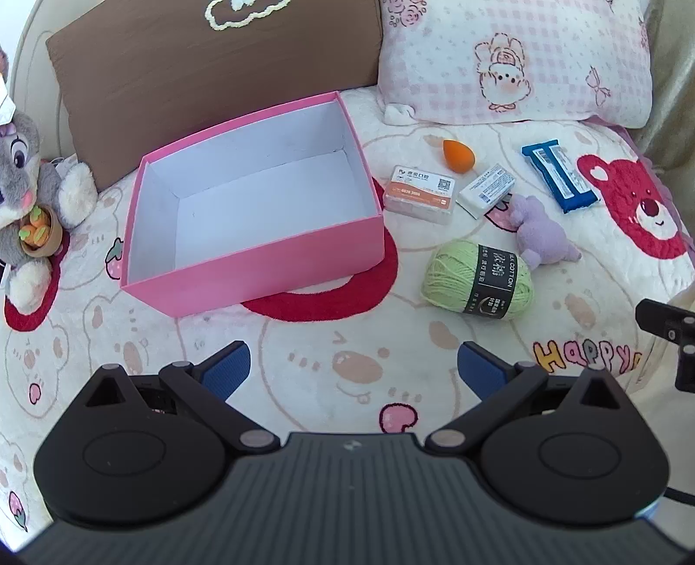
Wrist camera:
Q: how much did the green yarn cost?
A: can't tell from the photo
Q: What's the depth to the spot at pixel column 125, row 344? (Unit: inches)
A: Roughly 14.8 inches.
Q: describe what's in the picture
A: A black two-jaw gripper hovers over a bed with a cartoon-print cover, where an empty pink box sits beside a green yarn ball, a purple plush toy, a small orange item and a few small packages, with pillows behind and a grey plush at the left.
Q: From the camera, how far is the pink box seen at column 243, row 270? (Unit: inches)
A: Somewhere near 12.5 inches.
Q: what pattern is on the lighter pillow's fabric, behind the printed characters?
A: pink and white checks
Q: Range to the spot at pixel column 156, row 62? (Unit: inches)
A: 14.6 inches or so.
